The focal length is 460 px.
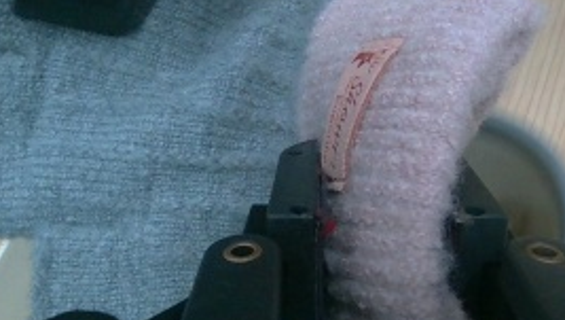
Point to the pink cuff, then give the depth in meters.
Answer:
[405,123], 0.086 meters

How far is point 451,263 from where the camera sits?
0.260 ft

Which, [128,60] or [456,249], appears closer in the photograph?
[456,249]

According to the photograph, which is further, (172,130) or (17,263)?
(17,263)

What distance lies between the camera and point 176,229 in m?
0.122

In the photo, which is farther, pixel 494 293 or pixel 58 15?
pixel 58 15

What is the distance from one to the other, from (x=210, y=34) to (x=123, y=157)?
40 millimetres

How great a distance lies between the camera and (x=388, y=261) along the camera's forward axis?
83 millimetres

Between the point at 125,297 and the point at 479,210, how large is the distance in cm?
8.7

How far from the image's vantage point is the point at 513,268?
0.068m

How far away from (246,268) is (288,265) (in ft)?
0.034

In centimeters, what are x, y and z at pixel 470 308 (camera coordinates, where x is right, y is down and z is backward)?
(3.4, 2.7, -7.9)

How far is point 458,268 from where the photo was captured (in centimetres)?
7.7

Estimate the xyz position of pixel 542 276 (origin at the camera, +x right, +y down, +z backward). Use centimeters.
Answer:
(3.9, 1.7, -6.4)

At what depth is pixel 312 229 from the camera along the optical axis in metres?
0.076

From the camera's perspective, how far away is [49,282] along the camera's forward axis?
0.124 m

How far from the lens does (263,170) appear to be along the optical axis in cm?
12.7
